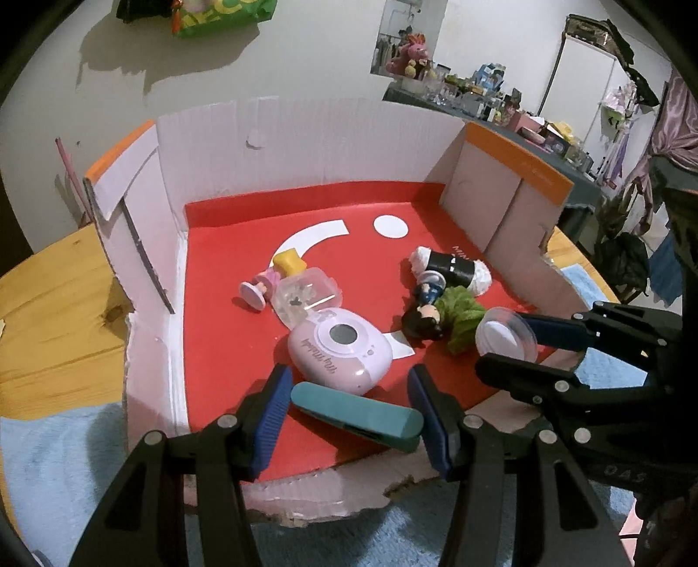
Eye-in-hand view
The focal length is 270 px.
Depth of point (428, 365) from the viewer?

15.1 centimeters

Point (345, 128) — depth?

18.2 centimeters

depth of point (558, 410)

7.5 centimeters

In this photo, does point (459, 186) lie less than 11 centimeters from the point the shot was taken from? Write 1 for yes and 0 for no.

0

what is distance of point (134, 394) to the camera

7.7 centimeters

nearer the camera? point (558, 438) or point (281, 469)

point (558, 438)

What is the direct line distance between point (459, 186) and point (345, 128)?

13.1 centimeters

